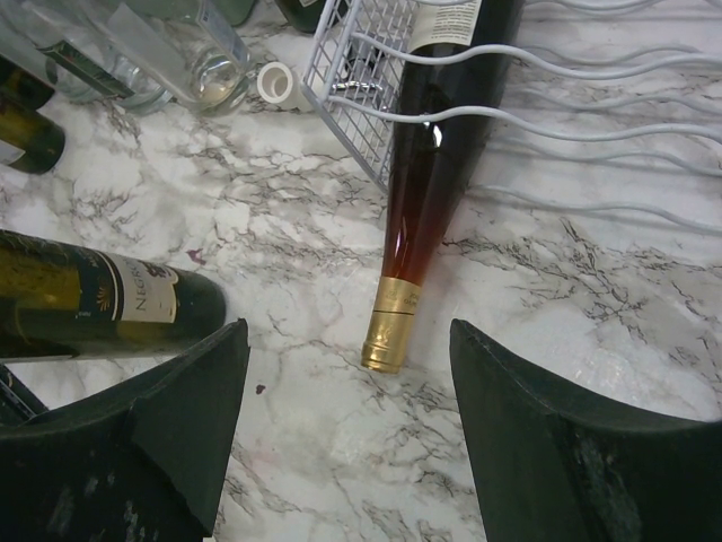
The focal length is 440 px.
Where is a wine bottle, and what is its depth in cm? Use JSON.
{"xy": [31, 140], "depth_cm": 50.4}
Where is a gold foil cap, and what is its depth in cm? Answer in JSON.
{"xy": [397, 296], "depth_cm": 29.5}
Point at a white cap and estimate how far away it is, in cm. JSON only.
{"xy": [276, 84], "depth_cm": 38.3}
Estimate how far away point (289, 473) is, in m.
0.342
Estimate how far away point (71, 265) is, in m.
0.244
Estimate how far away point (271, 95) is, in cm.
38.3
